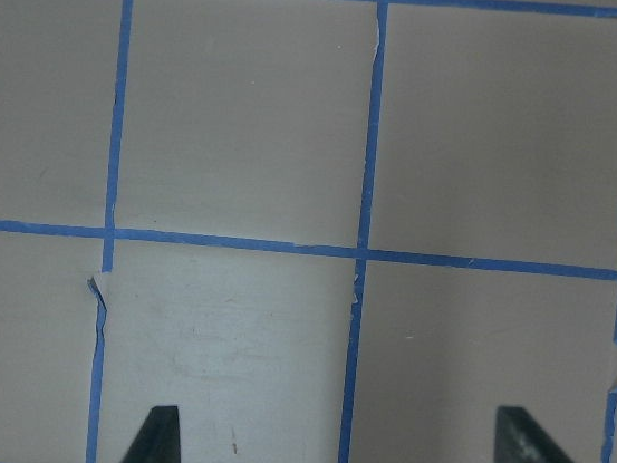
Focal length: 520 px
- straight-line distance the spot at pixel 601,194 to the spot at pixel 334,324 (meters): 0.273
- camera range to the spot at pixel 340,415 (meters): 0.485
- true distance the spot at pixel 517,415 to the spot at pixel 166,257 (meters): 0.397
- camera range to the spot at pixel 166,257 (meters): 0.486
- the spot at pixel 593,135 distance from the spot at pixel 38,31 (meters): 0.529
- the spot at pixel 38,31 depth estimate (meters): 0.486
